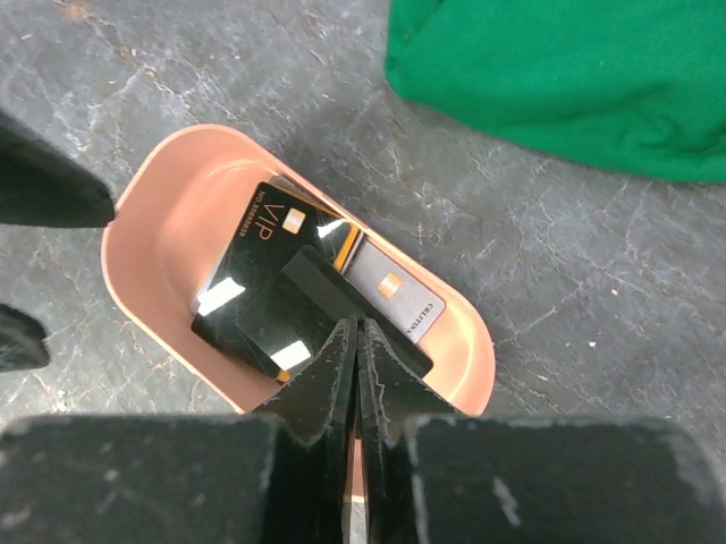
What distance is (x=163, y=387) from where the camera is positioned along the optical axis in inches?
10.72

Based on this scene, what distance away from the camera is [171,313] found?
24.9 centimetres

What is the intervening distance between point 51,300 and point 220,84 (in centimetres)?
16.3

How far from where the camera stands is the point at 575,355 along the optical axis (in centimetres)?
22.7

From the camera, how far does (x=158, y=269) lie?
0.26m

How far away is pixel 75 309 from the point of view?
287 millimetres

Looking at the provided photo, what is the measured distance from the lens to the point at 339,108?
25.6 cm

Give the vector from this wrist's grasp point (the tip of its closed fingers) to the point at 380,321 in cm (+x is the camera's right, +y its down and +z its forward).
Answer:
(1.0, 0.6, 8.6)

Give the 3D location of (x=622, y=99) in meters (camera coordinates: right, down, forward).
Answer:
(0.102, -0.068, 0.191)

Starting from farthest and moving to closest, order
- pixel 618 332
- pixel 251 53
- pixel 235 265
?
1. pixel 251 53
2. pixel 235 265
3. pixel 618 332

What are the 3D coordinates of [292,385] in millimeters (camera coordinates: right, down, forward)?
(-13, 22, 92)

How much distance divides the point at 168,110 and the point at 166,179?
0.06 metres

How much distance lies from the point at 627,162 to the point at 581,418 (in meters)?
0.20

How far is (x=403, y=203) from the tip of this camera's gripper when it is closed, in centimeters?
11.3

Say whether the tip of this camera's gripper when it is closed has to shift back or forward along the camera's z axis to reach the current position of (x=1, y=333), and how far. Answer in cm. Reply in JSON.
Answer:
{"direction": "back", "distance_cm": 5.2}

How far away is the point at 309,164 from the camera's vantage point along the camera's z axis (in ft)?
0.85

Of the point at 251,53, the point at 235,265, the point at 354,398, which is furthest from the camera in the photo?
the point at 251,53

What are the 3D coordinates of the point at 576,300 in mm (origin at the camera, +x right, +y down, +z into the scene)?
(100, 13, 228)

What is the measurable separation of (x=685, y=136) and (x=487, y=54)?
0.09 metres

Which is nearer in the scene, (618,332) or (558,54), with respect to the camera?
(558,54)

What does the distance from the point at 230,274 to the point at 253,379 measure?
2.11 inches

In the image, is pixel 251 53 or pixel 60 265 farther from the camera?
pixel 60 265

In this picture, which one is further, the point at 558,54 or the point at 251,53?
the point at 251,53

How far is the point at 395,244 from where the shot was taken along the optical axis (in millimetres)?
247

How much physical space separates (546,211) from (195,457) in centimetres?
22.7

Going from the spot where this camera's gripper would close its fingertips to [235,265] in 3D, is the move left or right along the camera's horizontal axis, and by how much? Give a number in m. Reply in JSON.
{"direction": "left", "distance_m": 0.063}

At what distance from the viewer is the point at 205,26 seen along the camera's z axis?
27.6cm
